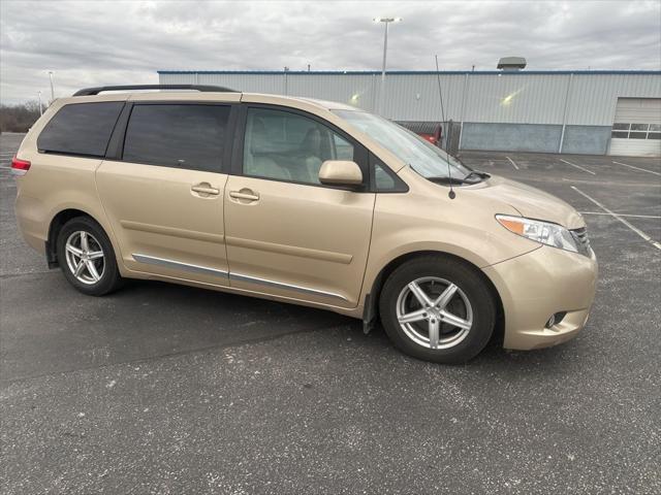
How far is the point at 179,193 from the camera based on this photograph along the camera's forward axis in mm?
3664

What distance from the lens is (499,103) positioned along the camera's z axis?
3366 centimetres

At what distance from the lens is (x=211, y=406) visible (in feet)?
9.04

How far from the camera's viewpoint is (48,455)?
2.34m

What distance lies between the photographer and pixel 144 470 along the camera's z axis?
2.25 m

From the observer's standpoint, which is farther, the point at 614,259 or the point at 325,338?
the point at 614,259

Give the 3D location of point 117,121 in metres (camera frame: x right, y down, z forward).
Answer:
(-1.78, -1.06, 4.08)

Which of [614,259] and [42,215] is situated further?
[614,259]

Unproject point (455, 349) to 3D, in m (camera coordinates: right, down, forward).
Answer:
(0.81, 0.66, 3.15)

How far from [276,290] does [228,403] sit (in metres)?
1.00

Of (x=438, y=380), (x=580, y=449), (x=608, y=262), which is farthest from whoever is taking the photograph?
(x=608, y=262)

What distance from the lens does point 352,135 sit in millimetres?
3328

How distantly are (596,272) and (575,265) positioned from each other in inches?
11.4

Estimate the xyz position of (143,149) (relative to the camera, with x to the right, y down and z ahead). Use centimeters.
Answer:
(-151, -79, 393)

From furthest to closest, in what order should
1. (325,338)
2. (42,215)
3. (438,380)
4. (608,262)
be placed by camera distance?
(608,262), (42,215), (325,338), (438,380)

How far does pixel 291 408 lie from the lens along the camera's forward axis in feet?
9.02

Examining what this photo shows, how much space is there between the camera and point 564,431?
2.58 m

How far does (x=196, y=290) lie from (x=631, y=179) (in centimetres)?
1729

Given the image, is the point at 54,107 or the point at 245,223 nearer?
the point at 245,223

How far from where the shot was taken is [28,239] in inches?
178

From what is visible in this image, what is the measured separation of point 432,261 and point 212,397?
1.57 m

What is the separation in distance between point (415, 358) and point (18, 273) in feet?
13.7

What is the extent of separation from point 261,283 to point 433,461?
1792 millimetres
